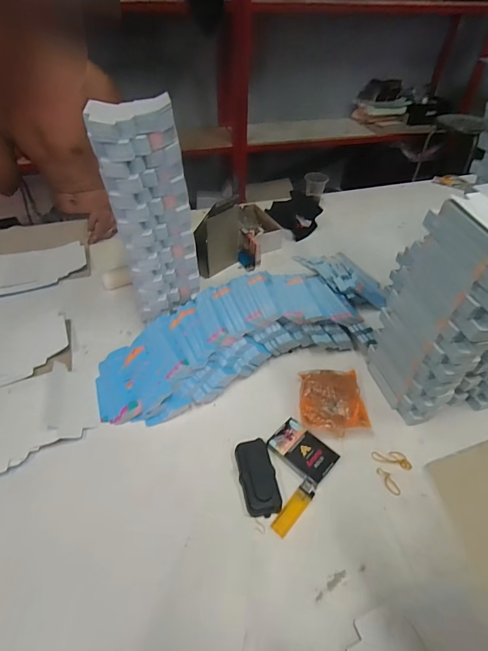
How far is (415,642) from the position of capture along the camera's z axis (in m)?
0.40

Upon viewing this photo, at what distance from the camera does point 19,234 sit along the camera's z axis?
1144 mm

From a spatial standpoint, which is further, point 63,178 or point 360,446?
point 63,178

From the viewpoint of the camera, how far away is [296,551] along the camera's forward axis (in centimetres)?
46.5

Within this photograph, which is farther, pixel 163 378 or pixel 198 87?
pixel 198 87

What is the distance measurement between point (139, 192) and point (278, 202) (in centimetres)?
56.1

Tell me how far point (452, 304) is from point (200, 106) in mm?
1622

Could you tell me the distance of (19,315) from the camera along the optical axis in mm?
735

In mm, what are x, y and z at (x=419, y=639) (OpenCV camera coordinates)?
(197, 352, 401)

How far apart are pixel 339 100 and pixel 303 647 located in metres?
2.10

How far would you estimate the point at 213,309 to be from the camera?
673 mm

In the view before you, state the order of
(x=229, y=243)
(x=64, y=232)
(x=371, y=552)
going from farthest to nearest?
(x=64, y=232) → (x=229, y=243) → (x=371, y=552)

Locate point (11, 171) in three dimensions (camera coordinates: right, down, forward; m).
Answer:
(-0.623, -0.414, 0.960)

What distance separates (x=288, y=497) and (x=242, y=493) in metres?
0.07

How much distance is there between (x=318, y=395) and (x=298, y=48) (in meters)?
1.71

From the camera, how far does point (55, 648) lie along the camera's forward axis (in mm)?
393

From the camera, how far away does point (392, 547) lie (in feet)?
1.53

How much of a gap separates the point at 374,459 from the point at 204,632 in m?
0.32

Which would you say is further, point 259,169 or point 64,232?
point 259,169

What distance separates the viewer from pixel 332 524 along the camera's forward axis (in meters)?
0.49

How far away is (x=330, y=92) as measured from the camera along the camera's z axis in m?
1.79

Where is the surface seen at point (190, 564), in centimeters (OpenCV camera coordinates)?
(-6.8, 30.4, 45.4)

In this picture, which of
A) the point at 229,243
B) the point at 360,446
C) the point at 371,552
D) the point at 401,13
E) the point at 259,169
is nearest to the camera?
the point at 371,552
